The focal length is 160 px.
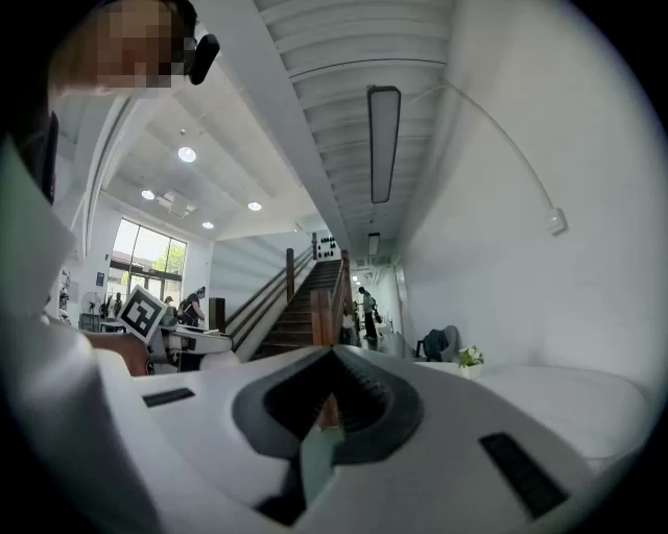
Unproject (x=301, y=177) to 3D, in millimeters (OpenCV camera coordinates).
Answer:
(-366, -920, 1458)

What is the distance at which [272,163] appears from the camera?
4.327 meters

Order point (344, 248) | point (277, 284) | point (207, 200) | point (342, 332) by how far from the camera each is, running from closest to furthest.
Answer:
1. point (342, 332)
2. point (277, 284)
3. point (344, 248)
4. point (207, 200)

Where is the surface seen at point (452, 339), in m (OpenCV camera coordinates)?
(1.117, 0.698, 1.236)

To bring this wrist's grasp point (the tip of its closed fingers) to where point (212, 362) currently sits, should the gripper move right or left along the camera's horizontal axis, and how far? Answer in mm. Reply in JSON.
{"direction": "left", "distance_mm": 211}

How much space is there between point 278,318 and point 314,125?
122.67 inches

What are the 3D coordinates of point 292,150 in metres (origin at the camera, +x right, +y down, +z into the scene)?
(-0.380, -1.008, 1.142)

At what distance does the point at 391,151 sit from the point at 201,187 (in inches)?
269.52

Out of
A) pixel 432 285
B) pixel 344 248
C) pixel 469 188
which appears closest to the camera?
pixel 469 188

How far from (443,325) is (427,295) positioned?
0.577 m

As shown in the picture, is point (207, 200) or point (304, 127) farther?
point (207, 200)

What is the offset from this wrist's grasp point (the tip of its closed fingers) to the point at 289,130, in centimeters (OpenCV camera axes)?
(-36.3, -112.5, 86.5)

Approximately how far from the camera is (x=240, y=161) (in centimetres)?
398.5

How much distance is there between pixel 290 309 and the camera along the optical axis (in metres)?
3.282

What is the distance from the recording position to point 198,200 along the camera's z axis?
5.007 metres

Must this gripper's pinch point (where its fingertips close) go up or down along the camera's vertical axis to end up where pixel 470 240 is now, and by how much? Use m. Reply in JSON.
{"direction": "up", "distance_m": 0.266}

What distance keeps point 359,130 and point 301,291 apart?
354.0 centimetres

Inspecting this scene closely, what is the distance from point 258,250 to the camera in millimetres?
2834

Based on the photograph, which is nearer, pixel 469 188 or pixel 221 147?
pixel 469 188

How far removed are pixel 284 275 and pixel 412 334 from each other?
318.6 cm

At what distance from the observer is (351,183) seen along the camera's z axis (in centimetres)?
188.2

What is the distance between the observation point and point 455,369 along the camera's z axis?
1.972ft

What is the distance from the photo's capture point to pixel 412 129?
3.693 feet

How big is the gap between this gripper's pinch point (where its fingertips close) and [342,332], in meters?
2.762

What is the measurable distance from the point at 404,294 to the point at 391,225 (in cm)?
165.6

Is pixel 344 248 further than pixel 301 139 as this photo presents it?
Yes

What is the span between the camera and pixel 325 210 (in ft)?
6.932
